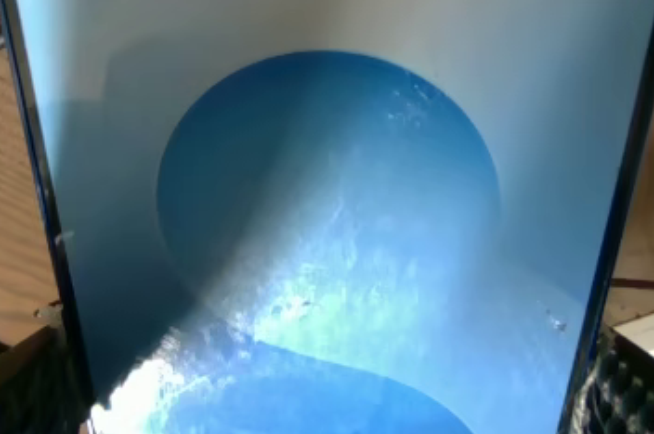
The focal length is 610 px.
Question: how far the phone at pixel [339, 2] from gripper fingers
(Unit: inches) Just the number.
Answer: 2.3

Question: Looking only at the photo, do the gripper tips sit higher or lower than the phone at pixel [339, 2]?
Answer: lower

